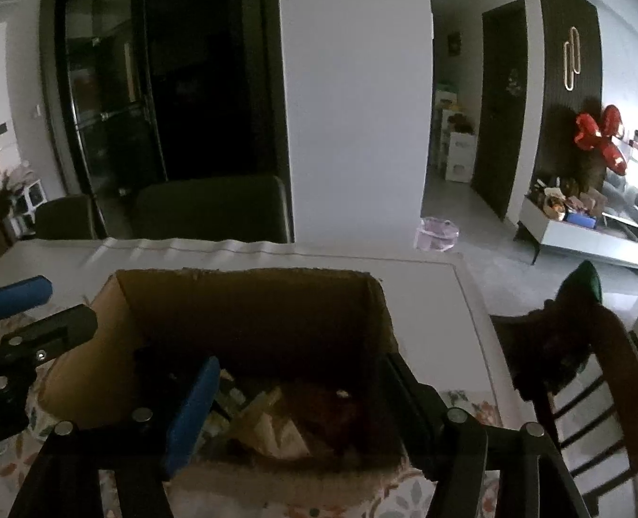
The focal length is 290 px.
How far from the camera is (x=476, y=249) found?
1.906 meters

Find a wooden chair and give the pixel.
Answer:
[589, 377]

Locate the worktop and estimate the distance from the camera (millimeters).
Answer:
(428, 291), 423 millimeters

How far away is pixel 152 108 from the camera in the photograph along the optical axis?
3.911 feet

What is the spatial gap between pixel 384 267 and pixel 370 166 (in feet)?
2.742

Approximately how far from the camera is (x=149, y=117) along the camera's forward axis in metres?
1.208

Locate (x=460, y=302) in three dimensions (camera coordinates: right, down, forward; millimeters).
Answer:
(214, 62, 401)

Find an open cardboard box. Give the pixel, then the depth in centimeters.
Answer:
[246,310], 23.5 centimeters

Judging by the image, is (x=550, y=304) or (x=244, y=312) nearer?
(x=244, y=312)

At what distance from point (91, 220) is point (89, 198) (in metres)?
0.062

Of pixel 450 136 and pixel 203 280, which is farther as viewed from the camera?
pixel 450 136

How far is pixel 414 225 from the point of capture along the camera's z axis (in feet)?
4.384

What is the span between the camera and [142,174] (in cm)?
141.8

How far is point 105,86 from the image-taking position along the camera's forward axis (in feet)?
3.635

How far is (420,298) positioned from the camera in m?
0.411

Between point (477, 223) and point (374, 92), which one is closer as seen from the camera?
point (374, 92)

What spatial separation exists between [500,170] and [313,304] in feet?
9.260

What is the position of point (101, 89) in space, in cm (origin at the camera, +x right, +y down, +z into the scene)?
(-121.4, -101.0, 111.8)

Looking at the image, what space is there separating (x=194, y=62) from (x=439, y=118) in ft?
9.893

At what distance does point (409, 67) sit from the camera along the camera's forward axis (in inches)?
36.78
